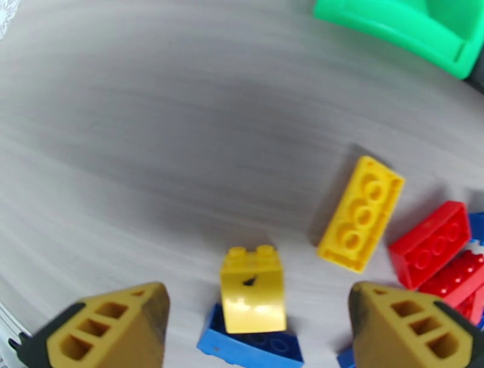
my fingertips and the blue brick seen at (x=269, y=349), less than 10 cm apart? Yes.
